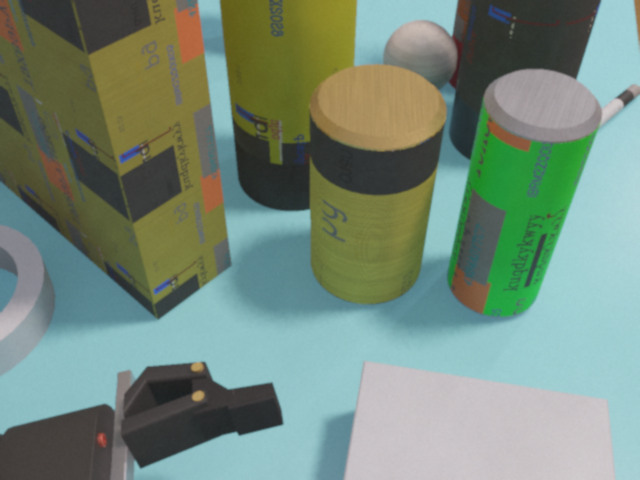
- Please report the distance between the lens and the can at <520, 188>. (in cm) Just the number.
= 33.2
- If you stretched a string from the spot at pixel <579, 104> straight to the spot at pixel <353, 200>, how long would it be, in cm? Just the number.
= 11.2
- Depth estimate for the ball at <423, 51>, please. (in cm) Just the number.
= 50.9
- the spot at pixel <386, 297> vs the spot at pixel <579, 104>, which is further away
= spot at pixel <386, 297>
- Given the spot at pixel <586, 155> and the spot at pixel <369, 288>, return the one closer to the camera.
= spot at pixel <586, 155>
